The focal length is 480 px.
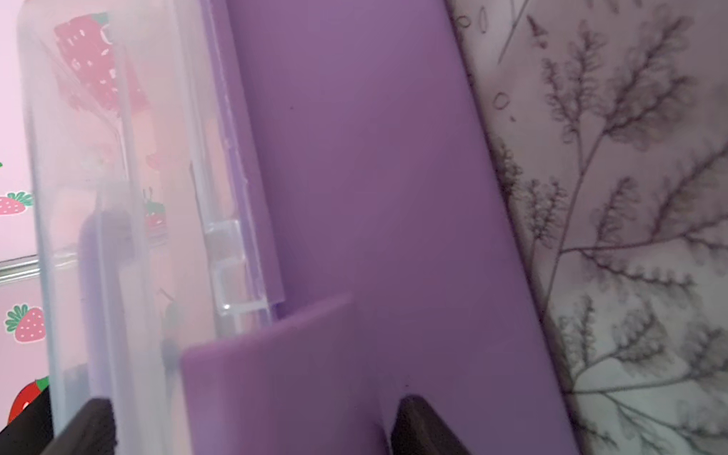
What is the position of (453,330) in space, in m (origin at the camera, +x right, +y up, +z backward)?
(0.020, -0.022, -0.131)

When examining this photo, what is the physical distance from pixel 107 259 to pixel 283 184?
0.05m

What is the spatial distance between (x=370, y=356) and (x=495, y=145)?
6.4cm

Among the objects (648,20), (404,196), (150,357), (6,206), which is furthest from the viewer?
(6,206)

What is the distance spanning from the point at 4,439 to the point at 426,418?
220 mm

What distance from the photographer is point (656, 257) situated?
0.10 meters

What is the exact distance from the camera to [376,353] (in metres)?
0.12

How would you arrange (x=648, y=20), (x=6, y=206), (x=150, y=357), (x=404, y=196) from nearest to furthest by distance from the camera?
(x=648, y=20) → (x=150, y=357) → (x=404, y=196) → (x=6, y=206)

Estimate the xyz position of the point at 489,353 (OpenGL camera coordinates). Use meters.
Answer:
(0.028, -0.028, -0.134)

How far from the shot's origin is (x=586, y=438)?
142 mm

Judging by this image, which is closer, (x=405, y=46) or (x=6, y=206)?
(x=405, y=46)

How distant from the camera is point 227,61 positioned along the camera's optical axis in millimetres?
118

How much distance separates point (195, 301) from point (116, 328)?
21mm

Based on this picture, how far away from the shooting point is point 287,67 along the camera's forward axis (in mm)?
127

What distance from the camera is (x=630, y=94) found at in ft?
0.32

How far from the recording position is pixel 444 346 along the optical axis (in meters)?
0.13

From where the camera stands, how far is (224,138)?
11.7 cm

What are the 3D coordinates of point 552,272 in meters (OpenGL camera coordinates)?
(0.044, -0.009, -0.135)

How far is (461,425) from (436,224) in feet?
0.15

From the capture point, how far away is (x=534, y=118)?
12.5 centimetres

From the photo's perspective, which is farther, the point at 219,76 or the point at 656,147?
the point at 219,76

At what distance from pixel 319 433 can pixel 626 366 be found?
0.07 metres

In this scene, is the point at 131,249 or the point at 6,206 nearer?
the point at 131,249
